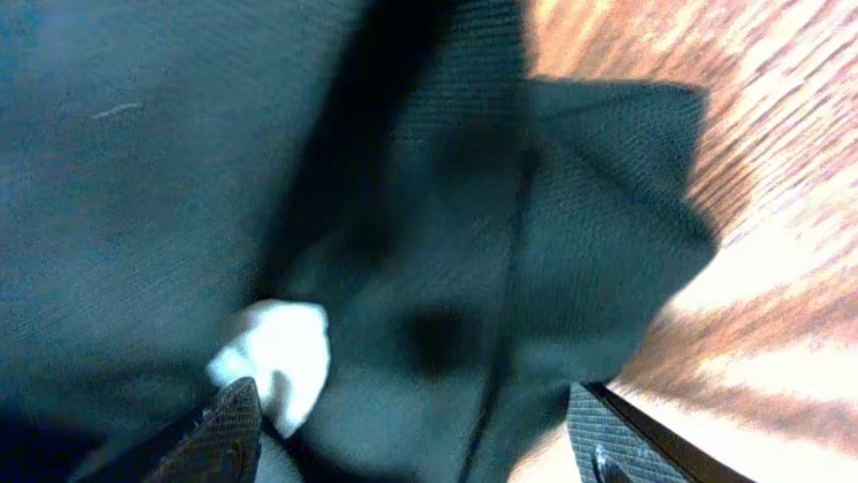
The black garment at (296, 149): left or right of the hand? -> left
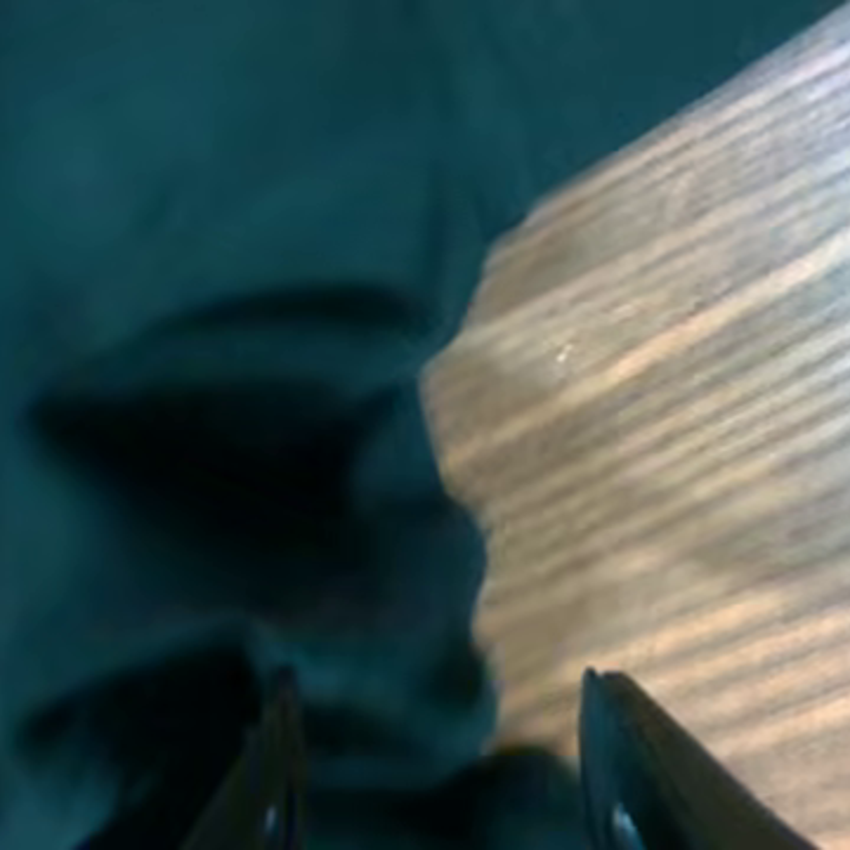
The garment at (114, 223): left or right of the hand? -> left
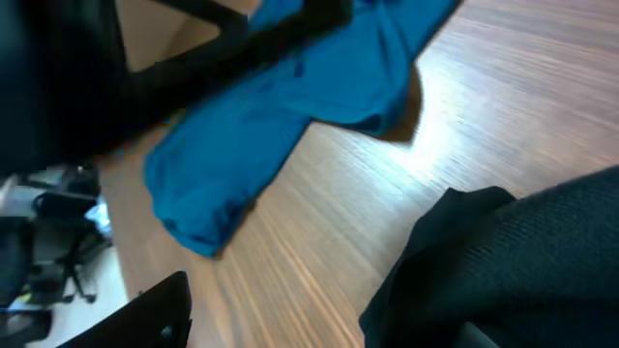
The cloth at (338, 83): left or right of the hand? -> right
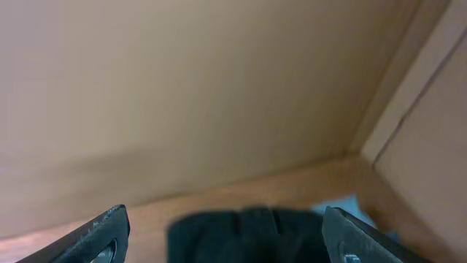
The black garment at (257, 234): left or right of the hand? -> right
